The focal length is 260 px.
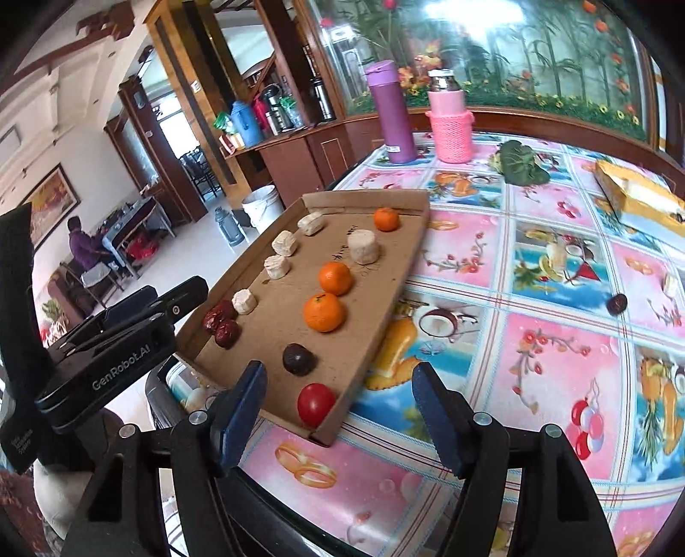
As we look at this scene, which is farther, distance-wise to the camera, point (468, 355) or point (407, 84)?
point (407, 84)

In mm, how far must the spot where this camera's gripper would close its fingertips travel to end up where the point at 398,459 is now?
84

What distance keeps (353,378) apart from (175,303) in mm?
120

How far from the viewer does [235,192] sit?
211.0 centimetres

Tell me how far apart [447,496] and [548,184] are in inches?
17.81

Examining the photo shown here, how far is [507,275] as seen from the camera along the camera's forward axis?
22.0cm

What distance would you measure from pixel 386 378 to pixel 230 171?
228.0cm

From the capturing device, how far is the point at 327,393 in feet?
0.56

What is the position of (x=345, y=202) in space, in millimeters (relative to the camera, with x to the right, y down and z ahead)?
(11, -136, 369)

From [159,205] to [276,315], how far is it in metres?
3.76

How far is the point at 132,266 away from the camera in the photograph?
2.95 metres

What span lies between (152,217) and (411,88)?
378.9 cm

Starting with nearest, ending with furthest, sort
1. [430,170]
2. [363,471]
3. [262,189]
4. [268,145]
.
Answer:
[363,471] → [430,170] → [268,145] → [262,189]

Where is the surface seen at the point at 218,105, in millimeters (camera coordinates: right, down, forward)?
(-928, -1479, 1488)

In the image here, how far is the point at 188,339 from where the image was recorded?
26.3cm

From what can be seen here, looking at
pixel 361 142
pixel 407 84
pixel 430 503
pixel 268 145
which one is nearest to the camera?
pixel 430 503

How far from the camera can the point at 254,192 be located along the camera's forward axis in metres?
1.95

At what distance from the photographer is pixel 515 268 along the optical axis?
0.22 m

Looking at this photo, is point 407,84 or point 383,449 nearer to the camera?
point 383,449

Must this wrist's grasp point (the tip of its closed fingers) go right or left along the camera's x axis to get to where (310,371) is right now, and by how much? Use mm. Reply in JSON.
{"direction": "left", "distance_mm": 25}

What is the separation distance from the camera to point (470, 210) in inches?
11.99

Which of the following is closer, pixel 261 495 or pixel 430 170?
pixel 261 495

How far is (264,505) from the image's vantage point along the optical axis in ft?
0.46

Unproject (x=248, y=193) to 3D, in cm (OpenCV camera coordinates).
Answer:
(-77.4, -87.2, 204.1)

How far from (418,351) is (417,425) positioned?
61mm

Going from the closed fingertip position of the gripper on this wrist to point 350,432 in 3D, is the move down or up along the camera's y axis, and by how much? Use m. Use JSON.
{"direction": "down", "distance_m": 0.062}

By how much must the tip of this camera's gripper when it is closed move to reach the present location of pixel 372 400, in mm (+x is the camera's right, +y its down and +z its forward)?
(24, 42, 55)
